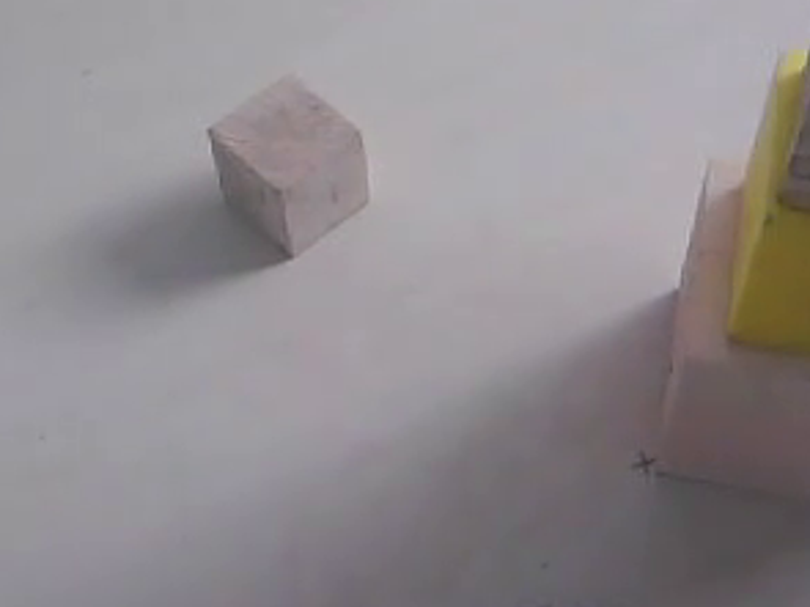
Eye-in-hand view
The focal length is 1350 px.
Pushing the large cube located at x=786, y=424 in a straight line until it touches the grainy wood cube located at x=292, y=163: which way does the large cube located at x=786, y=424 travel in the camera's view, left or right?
left
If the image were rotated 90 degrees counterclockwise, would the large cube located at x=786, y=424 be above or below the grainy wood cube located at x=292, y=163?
above
